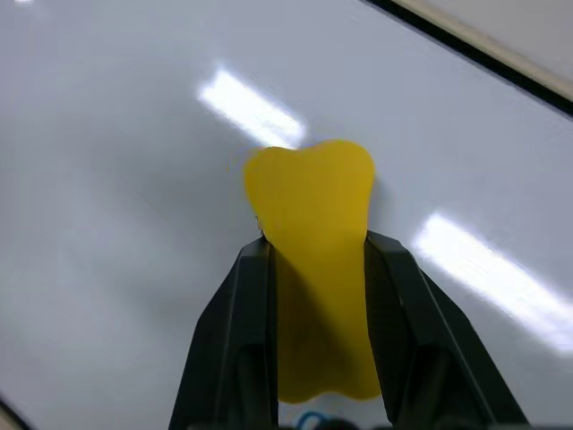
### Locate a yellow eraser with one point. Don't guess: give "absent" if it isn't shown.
(x=313, y=215)

